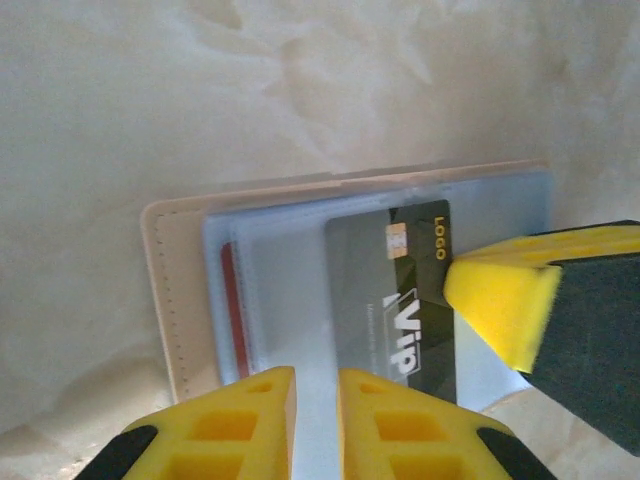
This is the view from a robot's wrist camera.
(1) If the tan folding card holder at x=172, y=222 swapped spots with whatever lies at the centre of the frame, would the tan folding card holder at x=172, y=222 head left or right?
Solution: right
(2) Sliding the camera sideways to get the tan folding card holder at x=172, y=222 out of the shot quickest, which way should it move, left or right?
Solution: right
